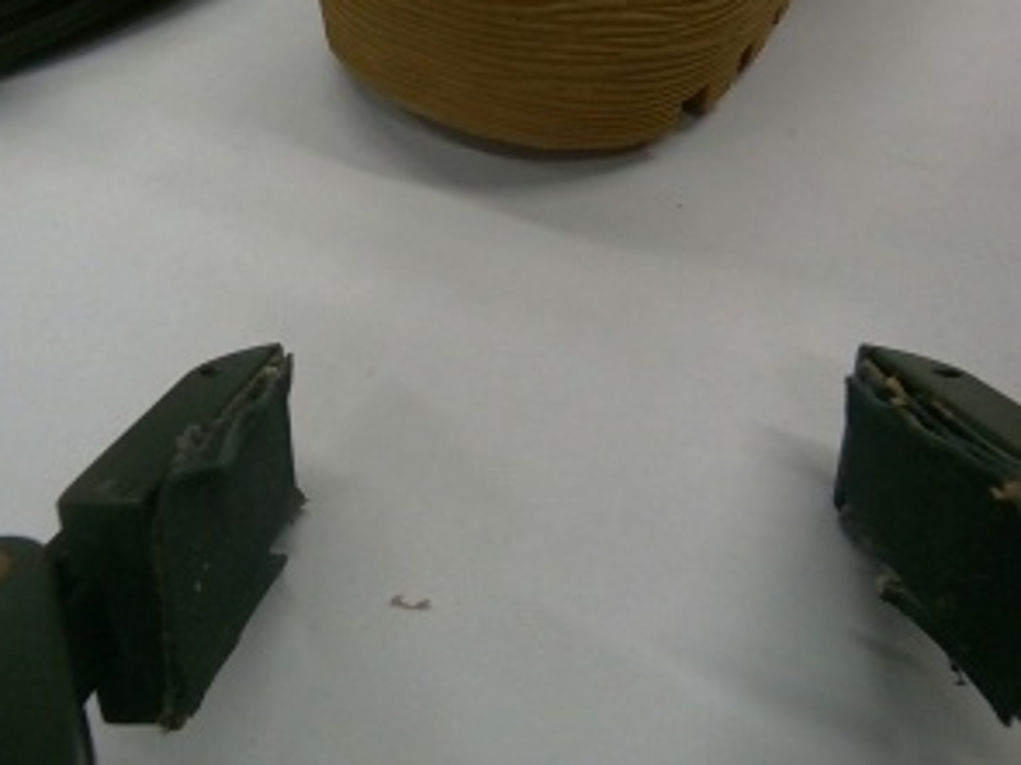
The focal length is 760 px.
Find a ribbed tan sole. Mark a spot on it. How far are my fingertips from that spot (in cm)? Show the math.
Where the fingertips would meet: at (559, 392), depth ≈ 11.2 cm
Ribbed tan sole: at (545, 39), depth ≈ 11.8 cm
Forward = object depth - fingertip depth = 11.8 - 11.2 = 0.6 cm
Right of the fingertips ≈ -0.2 cm
Down from the fingertips ≈ -5.5 cm
Straight-line distance = √(forward² + right² + down²) = √(0.6² + (-0.2)² + (-5.5)²) = 5.5 cm
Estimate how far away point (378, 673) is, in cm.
9.2
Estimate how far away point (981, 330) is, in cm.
12.0
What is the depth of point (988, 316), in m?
0.12
